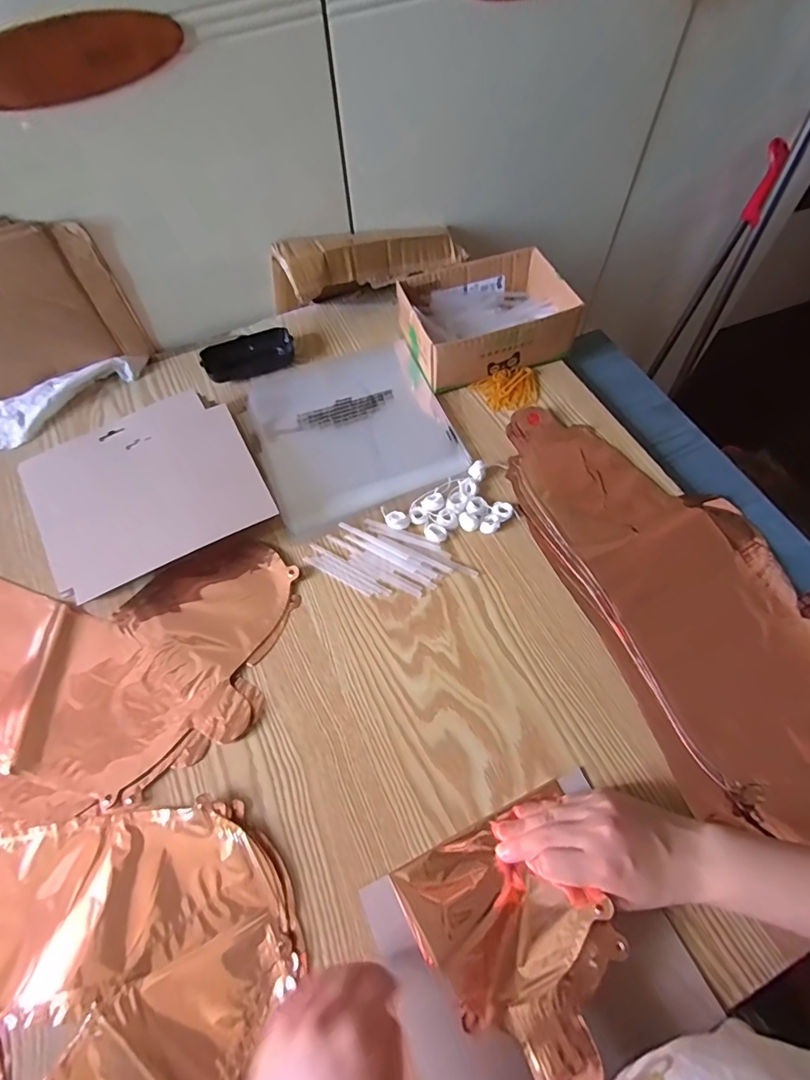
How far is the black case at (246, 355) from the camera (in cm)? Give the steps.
Edges: (200, 365), (293, 338)
Real span ≈ 12.1 cm
Span in the image = √((293 − 200)² + (365 − 338)²) = 97 px
Focal length ≈ 490 px
Depth = focal length × real span / span in the image = 490 × 12.1 / 97 = 61.1 cm
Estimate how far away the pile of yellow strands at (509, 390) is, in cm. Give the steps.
Edges: (475, 394), (536, 373)
Real span ≈ 7.6 cm
Span in the image = √((536 − 475)² + (394 − 373)²) = 65 px
Depth = focal length × real span / span in the image = 490 × 7.6 / 65 = 57.3 cm
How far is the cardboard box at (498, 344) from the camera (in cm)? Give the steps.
Edges: (406, 344), (579, 295)
Real span ≈ 21.9 cm
Span in the image = √((579 − 406)² + (344 − 295)²) = 180 px
Depth = focal length × real span / span in the image = 490 × 21.9 / 180 = 59.6 cm
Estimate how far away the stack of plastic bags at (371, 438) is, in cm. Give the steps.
Edges: (262, 469), (438, 400)
Real span ≈ 21.4 cm
Span in the image = √((438 − 262)² + (469 − 400)²) = 189 px
Depth = focal length × real span / span in the image = 490 × 21.4 / 189 = 55.5 cm
